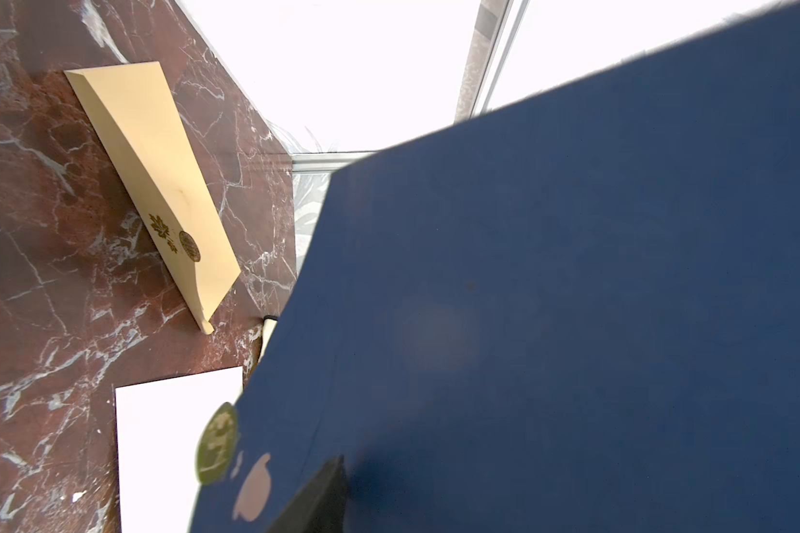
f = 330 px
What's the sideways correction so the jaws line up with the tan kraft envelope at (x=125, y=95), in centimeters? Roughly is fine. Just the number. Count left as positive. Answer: 26
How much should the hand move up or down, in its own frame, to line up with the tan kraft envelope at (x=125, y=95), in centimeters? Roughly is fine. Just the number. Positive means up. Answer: 10
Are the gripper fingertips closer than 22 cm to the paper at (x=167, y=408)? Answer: no
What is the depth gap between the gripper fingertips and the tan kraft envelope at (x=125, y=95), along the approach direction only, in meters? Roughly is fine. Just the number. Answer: 0.24
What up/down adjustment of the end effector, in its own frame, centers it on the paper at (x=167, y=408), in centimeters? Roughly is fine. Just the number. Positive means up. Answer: -13
